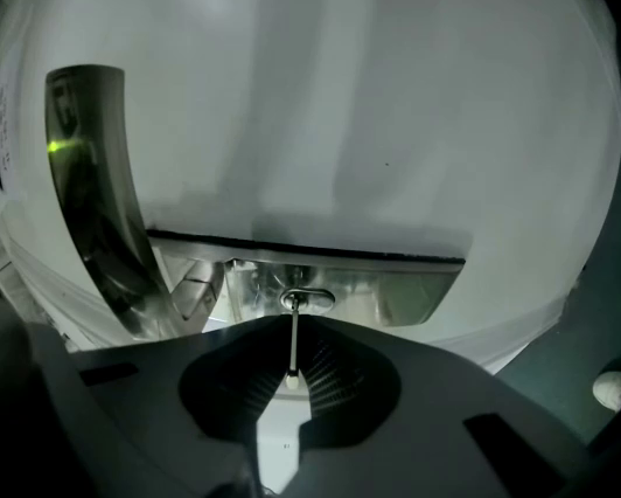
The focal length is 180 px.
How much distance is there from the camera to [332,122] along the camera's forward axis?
7.9 cm

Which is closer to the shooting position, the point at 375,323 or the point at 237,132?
the point at 237,132

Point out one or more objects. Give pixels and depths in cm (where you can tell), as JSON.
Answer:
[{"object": "thin key", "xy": [293, 341]}, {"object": "plate", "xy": [392, 290], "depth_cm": 13.0}, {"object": "keyhole", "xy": [306, 298], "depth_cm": 13.3}]

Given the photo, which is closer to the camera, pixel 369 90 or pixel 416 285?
pixel 369 90

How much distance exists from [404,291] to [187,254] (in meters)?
0.165

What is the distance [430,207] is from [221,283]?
16.0 centimetres

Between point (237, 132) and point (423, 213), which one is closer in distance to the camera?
point (237, 132)

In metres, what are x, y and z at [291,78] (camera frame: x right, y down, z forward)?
(-0.008, -0.086, 0.067)

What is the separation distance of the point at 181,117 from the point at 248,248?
0.093m

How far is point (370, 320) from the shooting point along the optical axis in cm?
14.9

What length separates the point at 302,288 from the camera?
0.126 metres

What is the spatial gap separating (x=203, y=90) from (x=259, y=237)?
0.316 ft

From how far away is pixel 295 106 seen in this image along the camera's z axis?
2.95 inches

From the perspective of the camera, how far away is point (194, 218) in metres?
0.105

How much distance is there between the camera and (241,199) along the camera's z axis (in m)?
0.100

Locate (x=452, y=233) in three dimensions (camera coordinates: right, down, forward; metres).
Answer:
(0.108, -0.010, 0.116)

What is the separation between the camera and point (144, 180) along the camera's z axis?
0.089 metres

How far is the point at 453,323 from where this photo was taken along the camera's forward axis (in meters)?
0.185
